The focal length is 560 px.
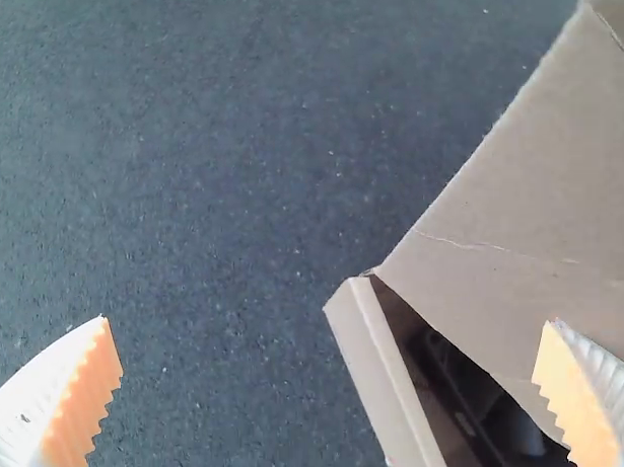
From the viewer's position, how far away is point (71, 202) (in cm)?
25.9

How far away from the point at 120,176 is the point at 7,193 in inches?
2.73

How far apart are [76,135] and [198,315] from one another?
118mm

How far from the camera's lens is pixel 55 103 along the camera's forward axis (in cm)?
27.4

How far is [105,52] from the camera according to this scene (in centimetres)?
28.5

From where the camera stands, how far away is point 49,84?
27.7 cm

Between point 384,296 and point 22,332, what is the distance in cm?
18.4

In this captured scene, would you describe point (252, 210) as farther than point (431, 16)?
No

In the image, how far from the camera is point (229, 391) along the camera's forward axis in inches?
9.40

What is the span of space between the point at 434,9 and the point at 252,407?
244 millimetres

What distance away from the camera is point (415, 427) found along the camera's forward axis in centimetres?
15.7

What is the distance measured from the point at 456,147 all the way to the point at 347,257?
8.3cm

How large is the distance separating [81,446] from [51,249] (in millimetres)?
175

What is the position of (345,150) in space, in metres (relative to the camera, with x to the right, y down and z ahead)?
(0.016, -0.041, 0.275)

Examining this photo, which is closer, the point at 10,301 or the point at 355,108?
the point at 10,301

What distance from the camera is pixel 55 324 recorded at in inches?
9.49

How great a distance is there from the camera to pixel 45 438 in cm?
8.5

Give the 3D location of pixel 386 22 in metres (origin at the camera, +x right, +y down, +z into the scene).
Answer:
(0.042, -0.122, 0.300)

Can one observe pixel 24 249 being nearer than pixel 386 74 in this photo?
Yes

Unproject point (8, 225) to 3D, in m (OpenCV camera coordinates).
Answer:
(-0.161, -0.005, 0.253)

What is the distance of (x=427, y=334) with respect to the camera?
164mm
